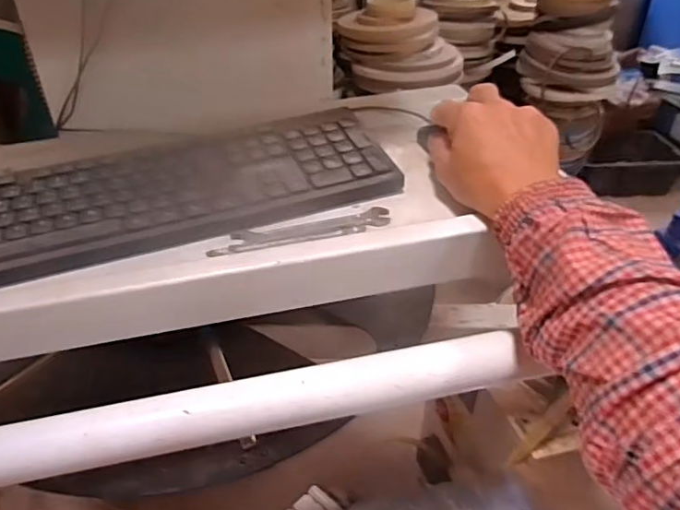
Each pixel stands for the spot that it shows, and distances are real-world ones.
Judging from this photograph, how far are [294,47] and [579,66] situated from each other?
167.4cm

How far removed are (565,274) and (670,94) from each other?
1.11 meters

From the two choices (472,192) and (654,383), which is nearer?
(654,383)

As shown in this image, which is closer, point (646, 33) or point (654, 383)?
point (654, 383)

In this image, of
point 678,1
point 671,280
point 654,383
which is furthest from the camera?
point 678,1

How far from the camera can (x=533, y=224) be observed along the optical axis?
1.226 feet

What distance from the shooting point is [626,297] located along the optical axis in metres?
0.32

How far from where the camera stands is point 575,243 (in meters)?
0.35

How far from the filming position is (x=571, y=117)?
6.857 ft

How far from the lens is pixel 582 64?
1954 mm

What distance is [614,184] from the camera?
2.41 m

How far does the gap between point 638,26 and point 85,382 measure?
2.62m

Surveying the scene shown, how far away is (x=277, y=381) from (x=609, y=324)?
0.666 feet

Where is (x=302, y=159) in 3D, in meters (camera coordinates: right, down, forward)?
(-0.034, -0.083, 0.483)

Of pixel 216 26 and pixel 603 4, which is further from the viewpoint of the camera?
pixel 603 4

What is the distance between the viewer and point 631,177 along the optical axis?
2422 mm

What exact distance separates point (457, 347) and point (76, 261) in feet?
0.94

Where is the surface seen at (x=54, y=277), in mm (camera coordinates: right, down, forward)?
(-207, 16, 386)

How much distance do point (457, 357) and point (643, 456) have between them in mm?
140

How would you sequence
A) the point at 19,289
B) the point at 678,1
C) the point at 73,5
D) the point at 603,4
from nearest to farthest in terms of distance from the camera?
the point at 19,289
the point at 73,5
the point at 603,4
the point at 678,1

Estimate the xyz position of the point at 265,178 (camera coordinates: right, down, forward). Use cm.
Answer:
(-6.3, -6.4, 45.9)

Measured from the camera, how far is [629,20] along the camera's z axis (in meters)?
2.46

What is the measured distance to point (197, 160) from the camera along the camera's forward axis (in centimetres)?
47.1
